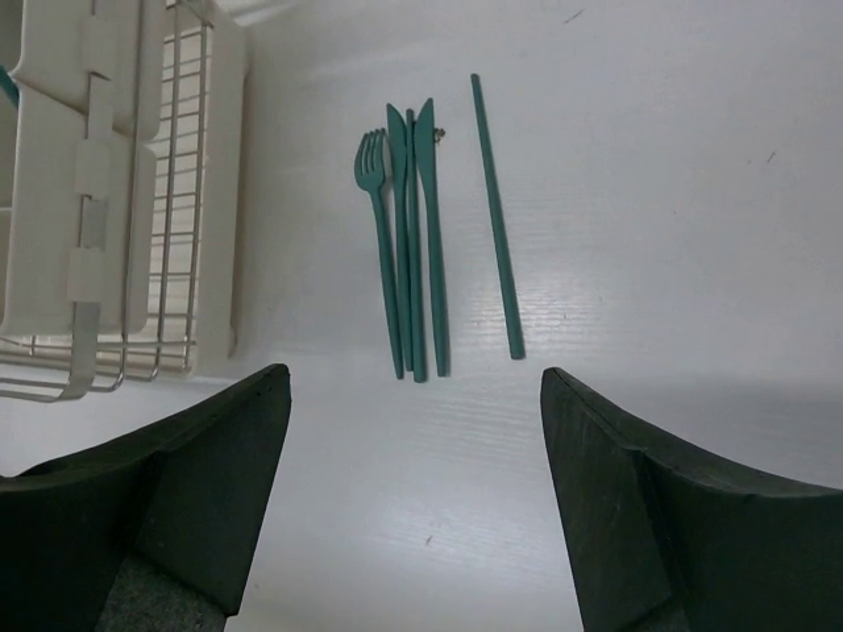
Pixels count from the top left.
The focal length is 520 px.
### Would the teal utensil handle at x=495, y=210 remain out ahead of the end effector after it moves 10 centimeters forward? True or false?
true

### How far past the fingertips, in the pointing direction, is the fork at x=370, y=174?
The fork at x=370, y=174 is 222 millimeters ahead.

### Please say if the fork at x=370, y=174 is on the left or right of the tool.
Hmm, left.

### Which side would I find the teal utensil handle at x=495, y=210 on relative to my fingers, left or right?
Right, no doubt.

